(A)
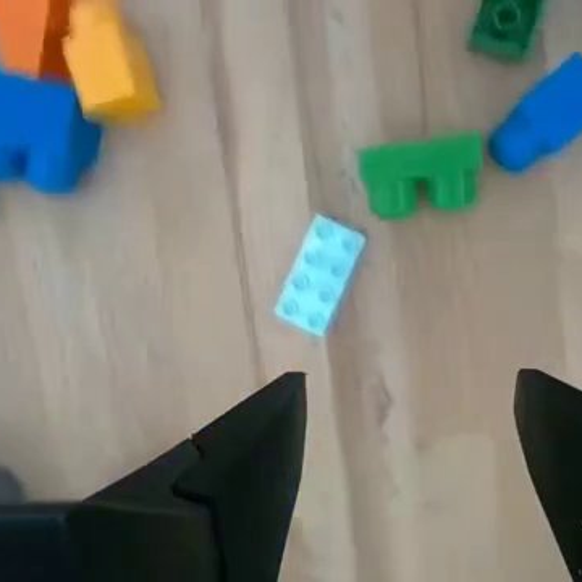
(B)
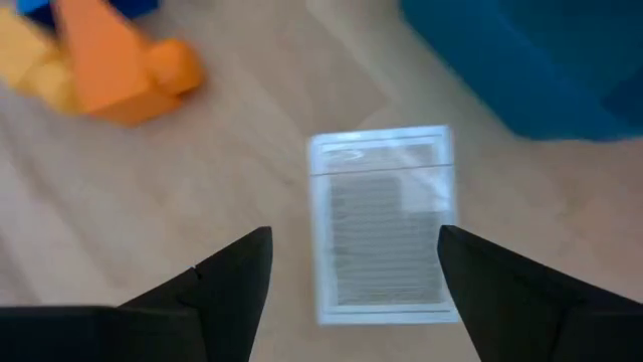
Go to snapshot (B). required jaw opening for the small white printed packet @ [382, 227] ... 7.3cm
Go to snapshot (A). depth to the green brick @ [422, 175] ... 27.4cm
